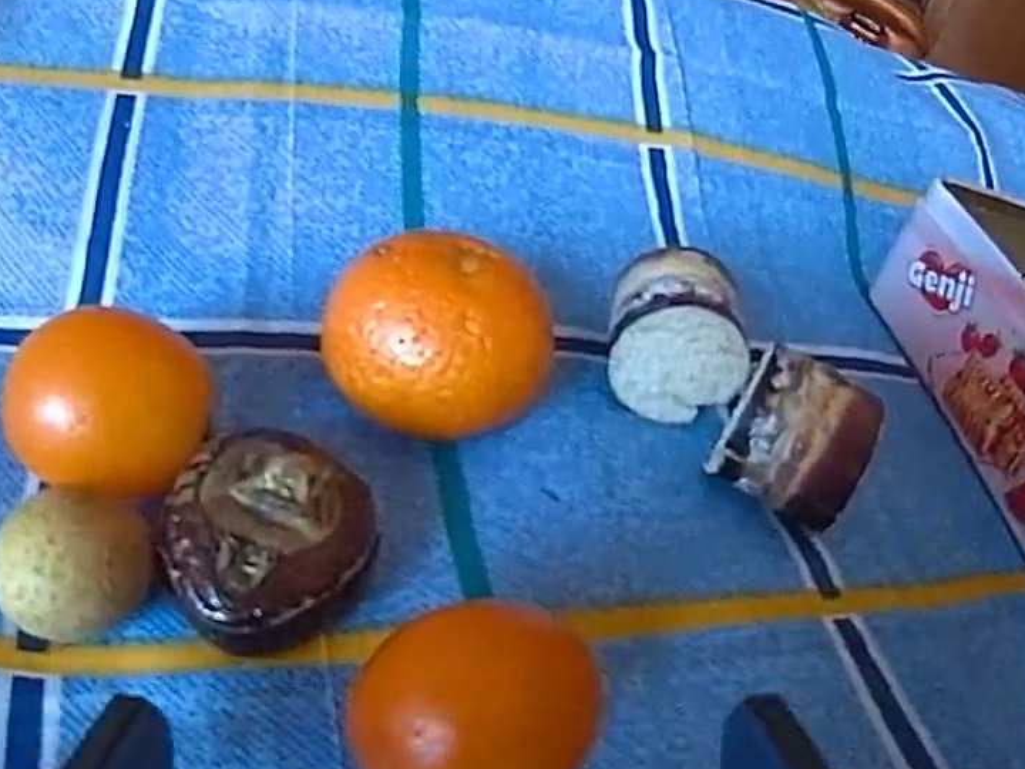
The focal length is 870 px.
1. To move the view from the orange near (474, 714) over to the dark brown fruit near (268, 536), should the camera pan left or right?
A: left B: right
A: left
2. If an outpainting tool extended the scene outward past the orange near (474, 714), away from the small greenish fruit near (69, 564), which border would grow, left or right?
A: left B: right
B: right
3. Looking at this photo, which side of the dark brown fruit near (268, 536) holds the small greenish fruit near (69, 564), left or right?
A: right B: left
B: left
